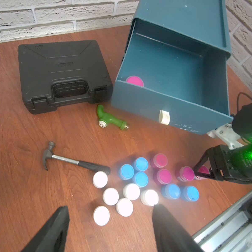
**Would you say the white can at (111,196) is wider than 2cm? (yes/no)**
Yes

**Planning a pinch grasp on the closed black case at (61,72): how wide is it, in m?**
0.229m

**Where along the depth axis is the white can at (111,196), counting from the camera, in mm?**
314mm

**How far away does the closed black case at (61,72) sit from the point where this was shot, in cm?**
38.4cm

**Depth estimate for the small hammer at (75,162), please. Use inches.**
13.9in

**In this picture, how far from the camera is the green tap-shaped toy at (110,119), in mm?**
400mm

